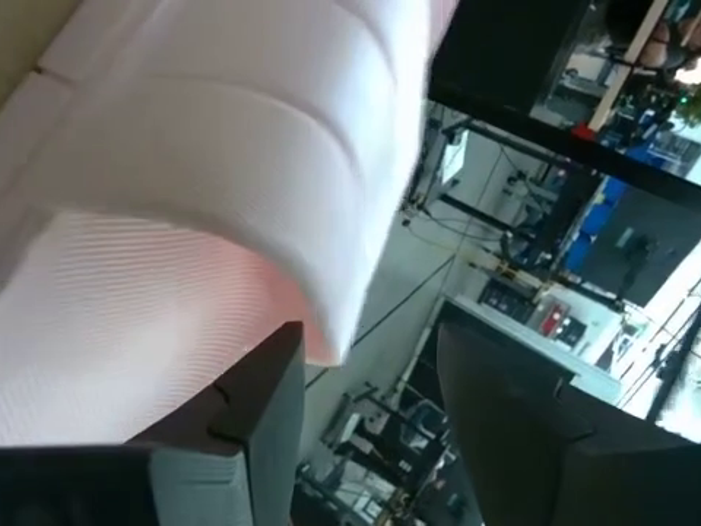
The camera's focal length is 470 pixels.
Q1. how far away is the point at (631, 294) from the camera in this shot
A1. 8.6ft.

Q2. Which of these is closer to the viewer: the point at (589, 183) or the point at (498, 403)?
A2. The point at (498, 403).

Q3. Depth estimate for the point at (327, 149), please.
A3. 0.4ft.

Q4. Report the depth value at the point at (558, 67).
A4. 7.6ft.

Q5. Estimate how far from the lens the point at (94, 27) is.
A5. 0.4ft.

